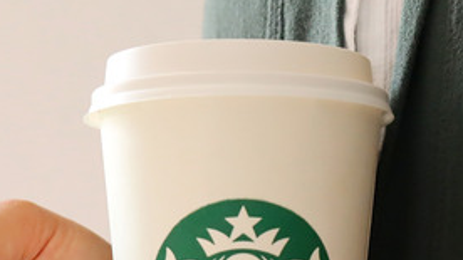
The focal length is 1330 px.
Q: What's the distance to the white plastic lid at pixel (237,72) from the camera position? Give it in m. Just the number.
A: 0.382
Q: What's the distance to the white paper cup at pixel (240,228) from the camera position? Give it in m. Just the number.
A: 0.388
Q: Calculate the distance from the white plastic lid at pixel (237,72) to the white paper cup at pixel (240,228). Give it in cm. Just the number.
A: 4.5
